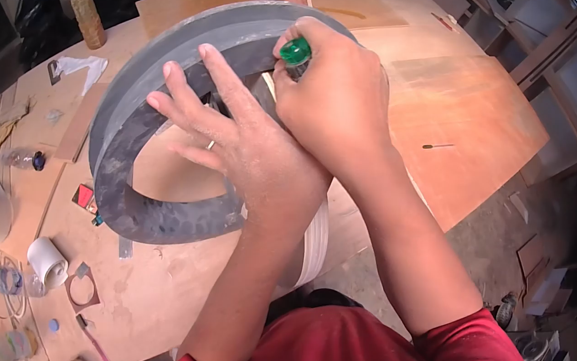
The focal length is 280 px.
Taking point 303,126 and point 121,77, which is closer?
point 303,126

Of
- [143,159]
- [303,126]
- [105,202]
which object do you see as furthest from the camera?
[143,159]

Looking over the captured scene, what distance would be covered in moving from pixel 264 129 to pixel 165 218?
383 mm

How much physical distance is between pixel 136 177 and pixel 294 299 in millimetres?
1027

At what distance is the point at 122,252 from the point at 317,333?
1.700ft

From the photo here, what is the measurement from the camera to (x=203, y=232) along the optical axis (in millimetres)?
560

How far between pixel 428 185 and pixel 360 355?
61.8cm

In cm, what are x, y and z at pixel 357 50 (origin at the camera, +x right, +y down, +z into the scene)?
(4.9, -9.3, 18.0)

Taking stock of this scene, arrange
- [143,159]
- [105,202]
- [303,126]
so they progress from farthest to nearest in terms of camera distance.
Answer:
1. [143,159]
2. [105,202]
3. [303,126]

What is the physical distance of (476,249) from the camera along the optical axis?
165.6cm

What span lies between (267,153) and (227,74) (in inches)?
2.82

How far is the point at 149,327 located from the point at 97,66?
0.881 metres

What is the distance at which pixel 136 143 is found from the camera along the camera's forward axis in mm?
256

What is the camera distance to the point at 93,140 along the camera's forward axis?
292mm

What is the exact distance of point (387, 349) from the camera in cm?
24.3

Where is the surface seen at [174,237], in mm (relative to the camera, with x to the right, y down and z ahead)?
(-220, 107, 504)

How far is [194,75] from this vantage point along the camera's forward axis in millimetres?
229

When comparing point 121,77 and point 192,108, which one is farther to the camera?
point 121,77

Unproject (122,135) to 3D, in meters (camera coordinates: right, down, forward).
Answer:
(-0.161, -0.048, 0.237)

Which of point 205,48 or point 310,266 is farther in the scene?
point 310,266

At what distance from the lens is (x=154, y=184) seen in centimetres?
67.2

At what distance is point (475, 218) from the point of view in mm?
1676

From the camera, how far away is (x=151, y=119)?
0.797 feet
